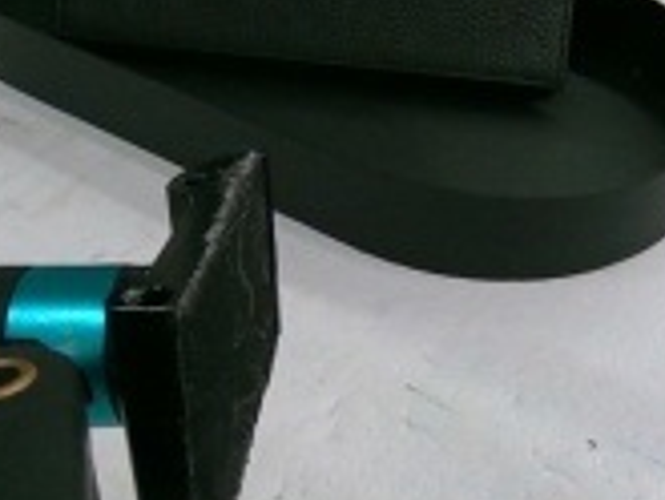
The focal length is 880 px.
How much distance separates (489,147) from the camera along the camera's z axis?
0.294m

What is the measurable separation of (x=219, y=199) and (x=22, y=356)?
30mm

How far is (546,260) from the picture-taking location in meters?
0.237

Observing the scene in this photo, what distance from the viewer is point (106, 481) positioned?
196mm

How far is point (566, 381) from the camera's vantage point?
0.215 meters

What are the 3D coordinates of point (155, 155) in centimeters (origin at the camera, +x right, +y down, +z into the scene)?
(-5.6, -3.0, 28.7)

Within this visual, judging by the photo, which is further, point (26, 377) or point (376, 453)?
point (376, 453)

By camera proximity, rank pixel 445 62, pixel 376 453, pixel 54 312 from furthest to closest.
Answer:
pixel 445 62, pixel 376 453, pixel 54 312

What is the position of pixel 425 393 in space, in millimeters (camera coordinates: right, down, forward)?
(23, 35, 213)

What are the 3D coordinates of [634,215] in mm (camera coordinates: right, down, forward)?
(84, -9, 237)

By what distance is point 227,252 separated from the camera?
0.096 meters

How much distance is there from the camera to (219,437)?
0.302 feet

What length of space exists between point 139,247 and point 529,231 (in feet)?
0.360

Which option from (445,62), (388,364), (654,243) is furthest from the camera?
(445,62)

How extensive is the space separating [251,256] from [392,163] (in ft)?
0.602

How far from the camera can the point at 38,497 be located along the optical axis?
6.3 cm

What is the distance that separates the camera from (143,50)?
33.7 centimetres

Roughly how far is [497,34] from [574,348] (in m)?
0.128

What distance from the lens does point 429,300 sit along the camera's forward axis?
0.779ft

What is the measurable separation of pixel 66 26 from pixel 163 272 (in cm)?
26.9

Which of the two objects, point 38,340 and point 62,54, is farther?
point 62,54

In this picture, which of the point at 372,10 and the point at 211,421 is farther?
the point at 372,10

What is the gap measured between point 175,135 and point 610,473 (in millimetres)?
161
